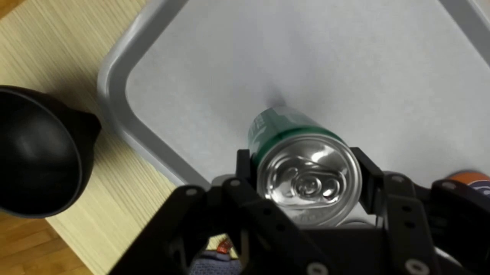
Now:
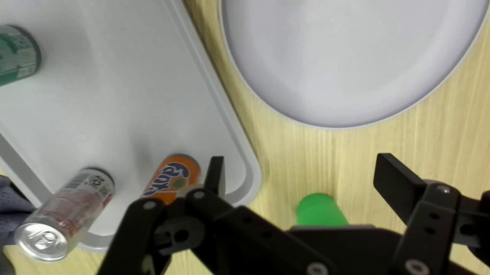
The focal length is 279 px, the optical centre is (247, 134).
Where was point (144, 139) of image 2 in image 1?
[411, 166]
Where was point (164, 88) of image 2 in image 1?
[434, 93]
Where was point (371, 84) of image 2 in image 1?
out of view
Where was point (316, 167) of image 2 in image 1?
out of view
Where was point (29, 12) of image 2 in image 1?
[264, 62]
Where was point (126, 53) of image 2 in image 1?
[381, 67]
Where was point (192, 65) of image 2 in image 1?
[471, 50]
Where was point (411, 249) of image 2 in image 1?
on the gripper
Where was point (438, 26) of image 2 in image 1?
out of view
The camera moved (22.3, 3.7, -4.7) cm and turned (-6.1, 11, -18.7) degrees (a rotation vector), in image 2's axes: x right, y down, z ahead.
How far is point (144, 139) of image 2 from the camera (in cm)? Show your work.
Same point in image 1: (411, 166)
Lens distortion: small
Corrected for the turn = (411, 166) rotated by (6.1, -11, 18.7) degrees = (333, 173)
Shift in x = 333 − 144 = 189 px
Pixels from centre = 333 − 247 = 86 px
Depth = (focal length × move right − pixels from centre × move ahead) ÷ shift = (279 × 22.3 − 86 × (-4.7)) ÷ 189 = (6221.7 − (-404.2)) ÷ 189 = 6625.9 ÷ 189 = 35.1 cm
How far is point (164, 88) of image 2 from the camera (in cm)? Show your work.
Same point in image 1: (434, 93)
Lens distortion: small
Corrected for the turn = (434, 93) rotated by (6.1, -11, 18.7) degrees = (374, 117)
Shift in x = 374 − 164 = 210 px
Pixels from centre = 374 − 247 = 127 px
Depth = (focal length × move right − pixels from centre × move ahead) ÷ shift = (279 × 22.3 − 127 × (-4.7)) ÷ 210 = (6221.7 − (-596.9)) ÷ 210 = 6818.6 ÷ 210 = 32.5 cm
